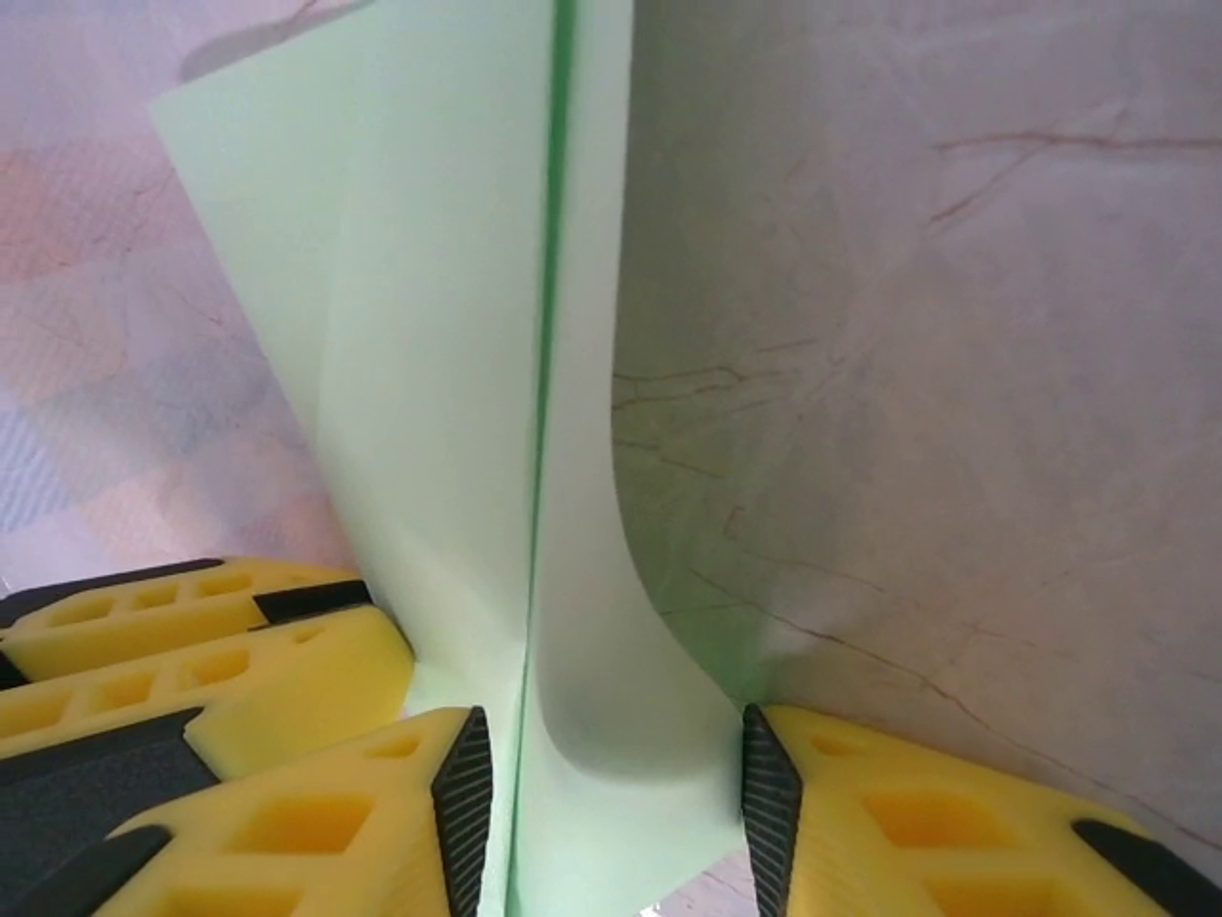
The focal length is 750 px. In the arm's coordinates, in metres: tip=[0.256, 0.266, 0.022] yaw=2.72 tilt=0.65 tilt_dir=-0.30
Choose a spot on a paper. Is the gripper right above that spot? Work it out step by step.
Paper: at (367, 161)
Where the gripper would land: (659, 693)
Offset right in the image ≈ -0.043 m
Offset up in the image ≈ 0.063 m
Image right, in the arm's axes = (cos(yaw), sin(yaw)) = (cos(2.72), sin(2.72)) = (-0.912, 0.409)
Image up, in the arm's axes = (-sin(yaw), cos(yaw)) = (-0.409, -0.912)
Move = offset right · image right + offset up · image up = -0.043 · (-0.912, 0.409) + 0.063 · (-0.409, -0.912) = (0.013, -0.075) m
Target = tip + move = (0.256, 0.266) + (0.013, -0.075) = (0.269, 0.191) m
Distance to move = √(0.013² + (-0.075)²) = 0.076 m
Lined up (within 0.02 m)? 0.076 ≥ 0.02, so no
